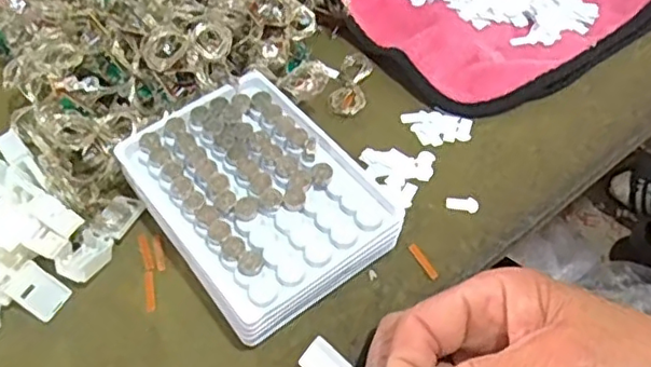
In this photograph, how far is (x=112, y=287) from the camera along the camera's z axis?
32.8 centimetres

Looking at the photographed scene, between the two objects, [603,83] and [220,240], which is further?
[603,83]

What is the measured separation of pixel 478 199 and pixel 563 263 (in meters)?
0.705

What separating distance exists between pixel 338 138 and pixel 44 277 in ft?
0.591

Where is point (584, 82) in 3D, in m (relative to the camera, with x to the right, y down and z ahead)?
(0.164, -0.064, 0.404)

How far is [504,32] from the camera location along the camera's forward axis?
42.5cm

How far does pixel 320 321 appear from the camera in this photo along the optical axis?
31.2 centimetres

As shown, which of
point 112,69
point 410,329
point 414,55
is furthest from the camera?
point 414,55

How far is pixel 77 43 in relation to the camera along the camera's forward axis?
36.0 cm

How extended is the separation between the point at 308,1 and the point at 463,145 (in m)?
0.142

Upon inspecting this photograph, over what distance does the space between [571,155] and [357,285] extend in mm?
151

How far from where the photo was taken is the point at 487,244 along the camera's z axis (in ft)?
1.114

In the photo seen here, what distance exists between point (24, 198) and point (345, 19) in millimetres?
226

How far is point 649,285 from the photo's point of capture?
955mm

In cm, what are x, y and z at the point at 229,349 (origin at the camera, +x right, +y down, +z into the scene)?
(-4.6, 7.9, 30.6)

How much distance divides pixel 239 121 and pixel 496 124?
15.4 cm

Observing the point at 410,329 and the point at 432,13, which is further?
the point at 432,13

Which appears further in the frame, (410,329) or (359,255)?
(359,255)

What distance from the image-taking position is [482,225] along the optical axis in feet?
1.137

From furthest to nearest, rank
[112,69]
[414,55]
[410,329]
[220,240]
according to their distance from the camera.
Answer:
[414,55] → [112,69] → [220,240] → [410,329]

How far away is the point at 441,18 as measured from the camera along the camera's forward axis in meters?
0.422

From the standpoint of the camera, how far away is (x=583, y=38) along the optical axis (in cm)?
41.9

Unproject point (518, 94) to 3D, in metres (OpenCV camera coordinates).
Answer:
(0.119, -0.055, 0.393)
